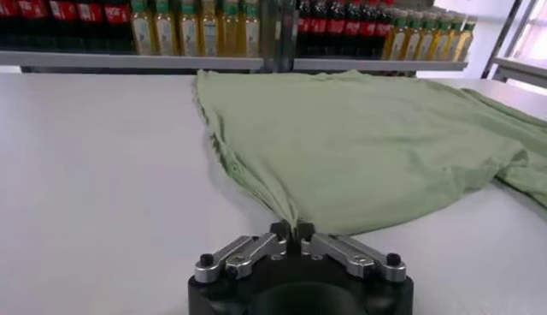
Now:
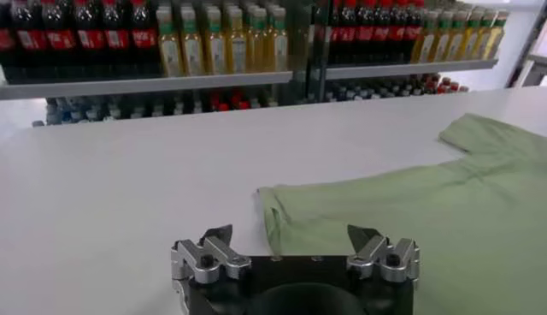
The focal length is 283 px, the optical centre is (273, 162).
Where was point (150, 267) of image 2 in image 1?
[43, 177]
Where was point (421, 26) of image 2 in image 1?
[392, 23]
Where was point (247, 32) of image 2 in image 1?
[220, 17]
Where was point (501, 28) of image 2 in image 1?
[470, 32]
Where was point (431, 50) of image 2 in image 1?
[402, 49]
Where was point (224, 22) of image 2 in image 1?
[198, 6]
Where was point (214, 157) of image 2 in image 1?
[142, 108]
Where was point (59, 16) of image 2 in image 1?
out of view
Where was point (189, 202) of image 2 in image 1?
[102, 137]
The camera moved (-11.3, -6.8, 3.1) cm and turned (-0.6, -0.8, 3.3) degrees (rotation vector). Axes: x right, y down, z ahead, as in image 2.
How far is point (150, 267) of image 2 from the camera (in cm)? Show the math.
Same point in image 1: (43, 177)
Lens distortion: small
Without the rotation = (43, 177) rotated by (0.6, 0.8, -3.3) degrees = (51, 187)
Parallax in x = 51 - 150 = -99 px
Pixels from centre = 51 - 273 = -222 px
Depth = (focal length × move right - pixels from centre × move ahead) / parallax = (283 × (-11.3) - (-222) × 3.1) / (-99) = (-3197.9 - (-688.2)) / (-99) = -2509.7 / (-99) = 25.4 cm
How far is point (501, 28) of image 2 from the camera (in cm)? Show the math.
Same point in image 1: (470, 32)
Lens distortion: small
Without the rotation = (470, 32) rotated by (0.6, 0.8, -3.3) degrees = (469, 16)
Parallax in x = 469 - 501 = -32 px
Pixels from centre = 469 - 273 = 196 px
Depth = (focal length × move right - pixels from centre × move ahead) / parallax = (283 × (-11.3) - 196 × 3.1) / (-32) = (-3197.9 - 607.6) / (-32) = -3805.5 / (-32) = 118.9 cm
